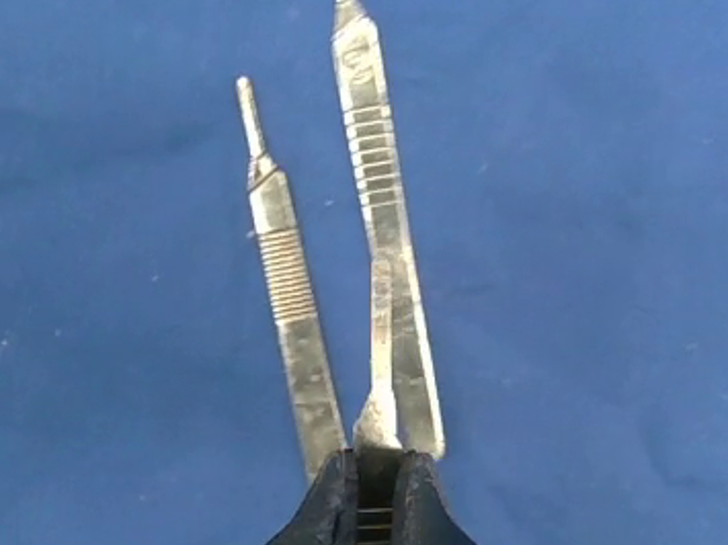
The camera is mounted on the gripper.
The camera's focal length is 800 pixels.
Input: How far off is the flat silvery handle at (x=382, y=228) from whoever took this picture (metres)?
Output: It's roughly 0.184 metres from the lens.
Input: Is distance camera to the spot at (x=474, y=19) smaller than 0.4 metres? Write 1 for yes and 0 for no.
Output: 1
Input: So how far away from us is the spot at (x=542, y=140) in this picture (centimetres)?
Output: Roughly 18.0 centimetres.
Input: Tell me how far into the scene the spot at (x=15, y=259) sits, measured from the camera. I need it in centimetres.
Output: About 18.5 centimetres.
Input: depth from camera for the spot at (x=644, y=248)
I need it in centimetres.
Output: That's 18.5 centimetres.
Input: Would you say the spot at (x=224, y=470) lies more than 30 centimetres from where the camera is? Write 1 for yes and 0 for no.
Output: 0
